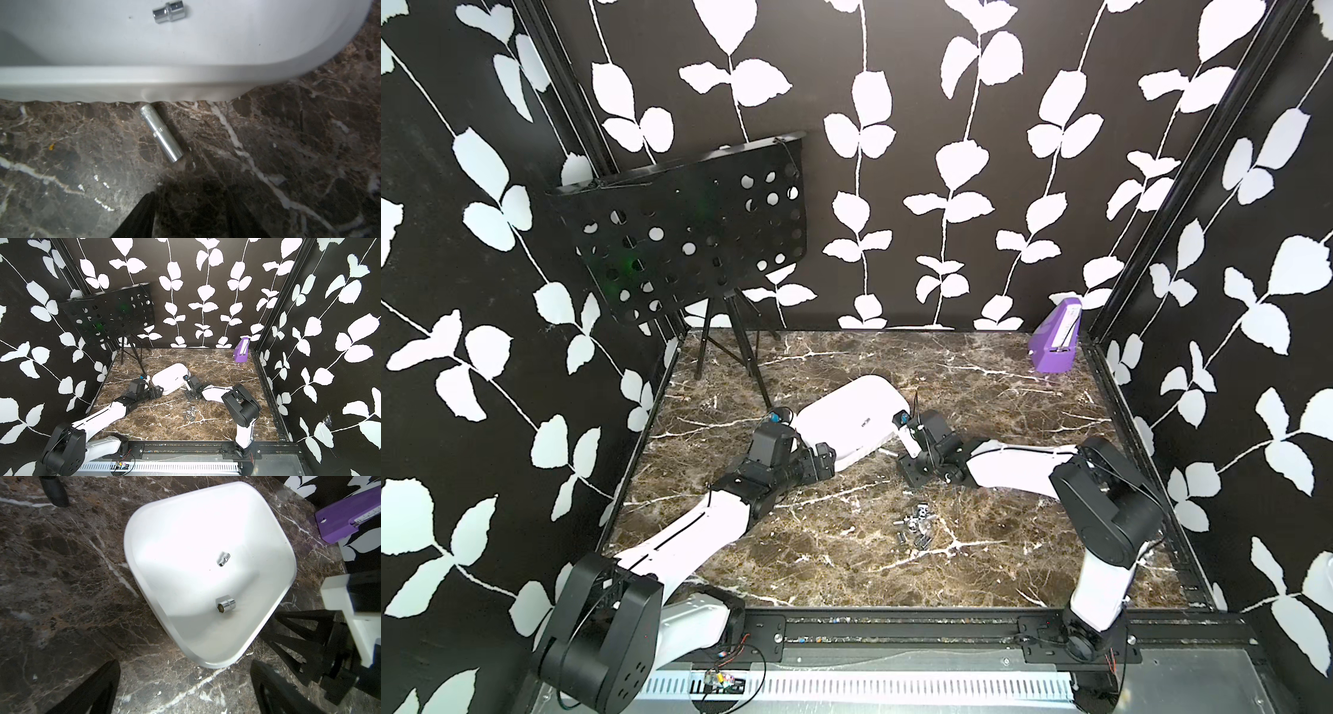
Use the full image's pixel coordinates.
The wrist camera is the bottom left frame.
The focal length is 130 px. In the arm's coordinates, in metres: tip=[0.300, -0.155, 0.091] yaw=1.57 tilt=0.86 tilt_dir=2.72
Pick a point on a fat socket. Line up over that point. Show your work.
Fat socket: at (225, 606)
Going straight down, the gripper lands at: (159, 653)
Gap right in the picture ≈ 0.088 m
Gap up in the picture ≈ 0.057 m
Picture right, in the arm's axes = (cos(yaw), sin(yaw)) = (cos(1.57), sin(1.57)) = (0.001, 1.000)
Picture up, in the arm's axes = (-sin(yaw), cos(yaw)) = (-1.000, 0.001)
Move = gap right · picture right + gap up · picture up = 0.088 · (0.001, 1.000) + 0.057 · (-1.000, 0.001) = (-0.057, 0.088) m
New position = tip + move = (0.300, -0.155) + (-0.057, 0.088) = (0.243, -0.067) m
Distance to move = √((-0.057)² + 0.088²) = 0.105 m
Lined up before moving (within 0.02 m)? 0.105 ≥ 0.02, so no
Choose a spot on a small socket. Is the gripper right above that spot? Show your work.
Small socket: at (223, 558)
Going straight down, the gripper lands at: (159, 653)
Gap right in the picture ≈ 0.101 m
Gap up in the picture ≈ 0.138 m
Picture right, in the arm's axes = (cos(yaw), sin(yaw)) = (cos(1.57), sin(1.57)) = (0.001, 1.000)
Picture up, in the arm's axes = (-sin(yaw), cos(yaw)) = (-1.000, 0.001)
Move = gap right · picture right + gap up · picture up = 0.101 · (0.001, 1.000) + 0.138 · (-1.000, 0.001) = (-0.138, 0.101) m
New position = tip + move = (0.300, -0.155) + (-0.138, 0.101) = (0.162, -0.054) m
Distance to move = √((-0.138)² + 0.101²) = 0.171 m
Lined up (within 0.02 m)? 0.171 ≥ 0.02, so no
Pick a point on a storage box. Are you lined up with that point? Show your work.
Storage box: at (185, 527)
Going straight down, the gripper lands at: (159, 653)
Gap right in the picture ≈ 0.021 m
Gap up in the picture ≈ 0.159 m
Picture right, in the arm's axes = (cos(yaw), sin(yaw)) = (cos(1.57), sin(1.57)) = (0.001, 1.000)
Picture up, in the arm's axes = (-sin(yaw), cos(yaw)) = (-1.000, 0.001)
Move = gap right · picture right + gap up · picture up = 0.021 · (0.001, 1.000) + 0.159 · (-1.000, 0.001) = (-0.159, 0.021) m
New position = tip + move = (0.300, -0.155) + (-0.159, 0.021) = (0.141, -0.134) m
Distance to move = √((-0.159)² + 0.021²) = 0.160 m
Lined up (within 0.02 m)? 0.160 ≥ 0.02, so no
